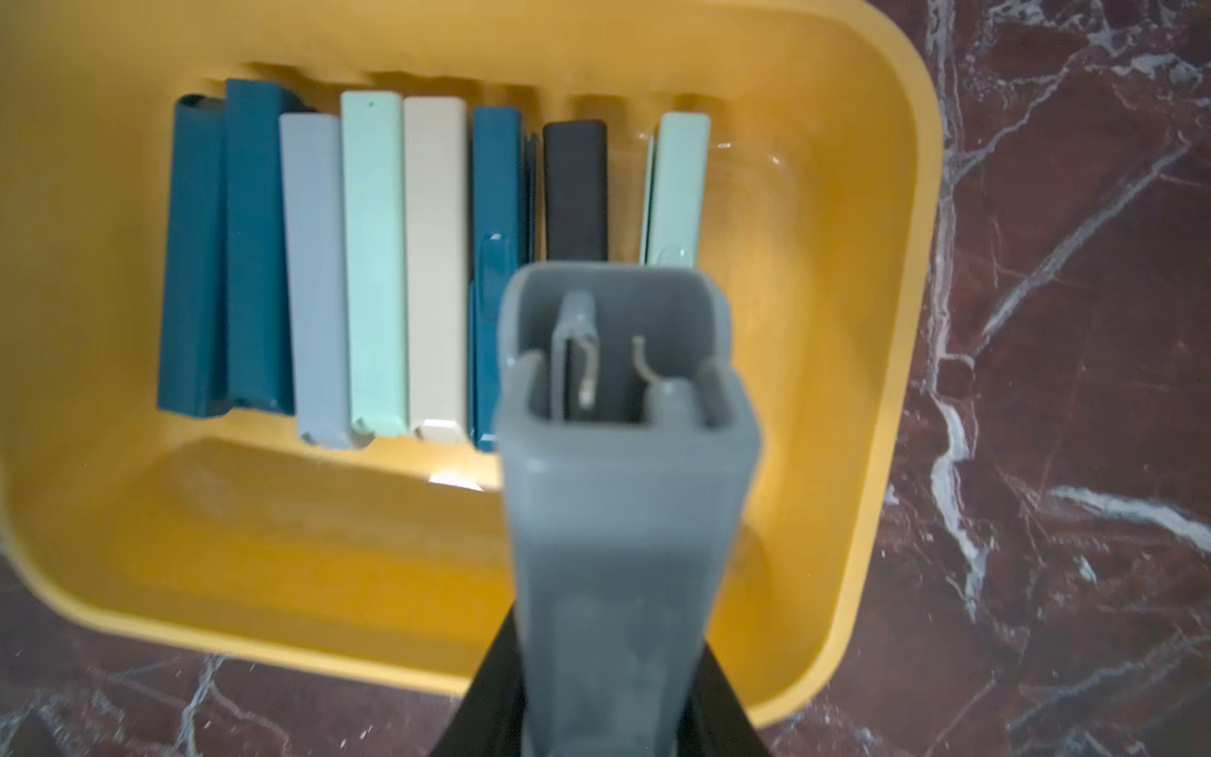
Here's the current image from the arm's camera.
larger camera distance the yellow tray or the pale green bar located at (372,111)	the yellow tray
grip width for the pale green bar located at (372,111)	1.0 inches
